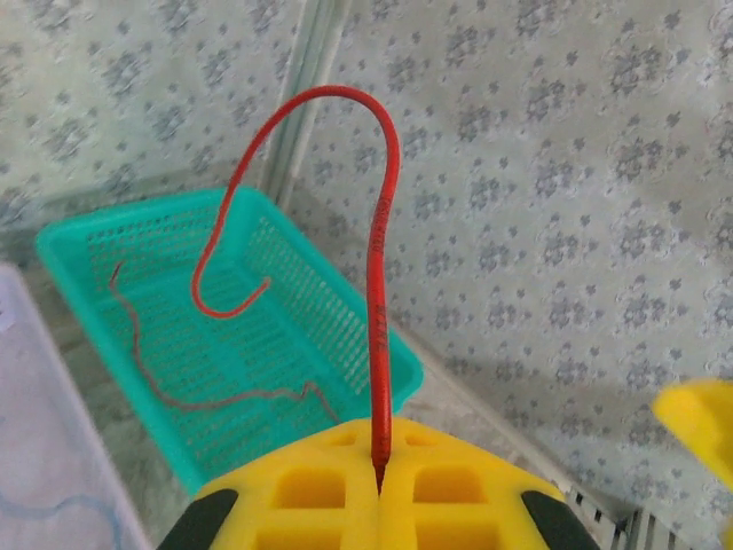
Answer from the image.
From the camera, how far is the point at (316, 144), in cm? 69.7 cm.
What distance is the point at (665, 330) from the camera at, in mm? 506 mm.
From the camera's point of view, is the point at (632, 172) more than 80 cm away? No.
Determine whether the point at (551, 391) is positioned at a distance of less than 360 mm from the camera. No.
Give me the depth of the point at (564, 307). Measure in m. 0.567 m.
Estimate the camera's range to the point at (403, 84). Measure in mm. 575 mm.
